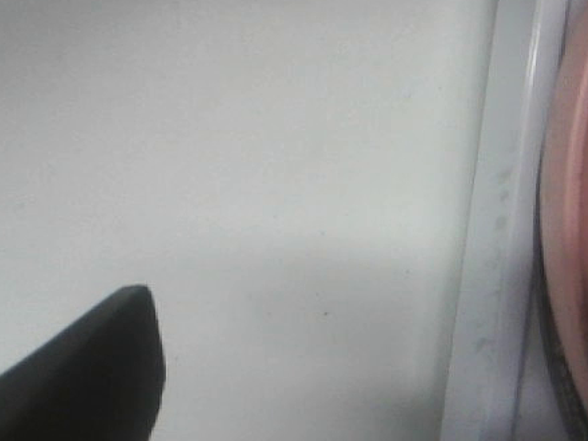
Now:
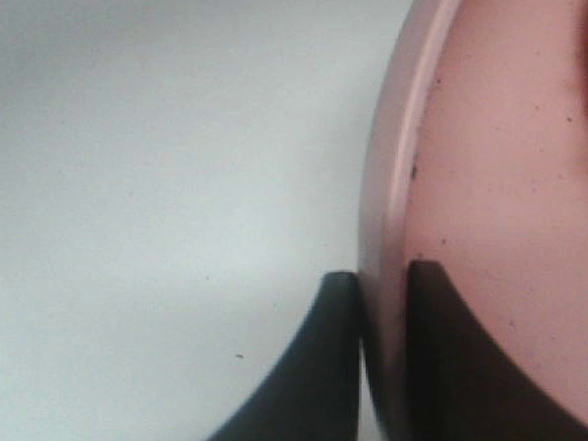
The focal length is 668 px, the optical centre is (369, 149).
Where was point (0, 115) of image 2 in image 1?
out of view
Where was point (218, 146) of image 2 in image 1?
[142, 217]
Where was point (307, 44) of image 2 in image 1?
[272, 109]
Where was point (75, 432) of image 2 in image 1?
out of view
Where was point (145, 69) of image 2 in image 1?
[66, 117]
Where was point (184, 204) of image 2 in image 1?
[88, 280]
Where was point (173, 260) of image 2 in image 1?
hidden
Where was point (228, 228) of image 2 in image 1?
hidden
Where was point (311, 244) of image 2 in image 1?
[239, 349]
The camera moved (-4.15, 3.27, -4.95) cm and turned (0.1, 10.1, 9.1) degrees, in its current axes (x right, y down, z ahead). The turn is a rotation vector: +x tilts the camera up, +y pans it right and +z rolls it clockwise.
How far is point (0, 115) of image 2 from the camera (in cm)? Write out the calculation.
Same point in image 1: out of view, so can't triangulate
Depth ≈ 19.9 cm
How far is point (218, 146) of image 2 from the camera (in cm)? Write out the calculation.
Same point in image 1: (142, 217)
Lens distortion: small
Corrected for the turn = (142, 217) rotated by (-0.1, -10.1, -9.1) degrees = (17, 271)
Parallax in x = 17 − 218 = -201 px
Pixels from centre = 17 − 369 = -352 px
Depth = (focal length × move right − pixels from centre × move ahead) ÷ parallax = (668 × (-4.15) − (-352) × (-4.95)) ÷ (-201) = (-2772.2 − 1742.4) ÷ (-201) = -4514.6 ÷ (-201) = 22.5 cm
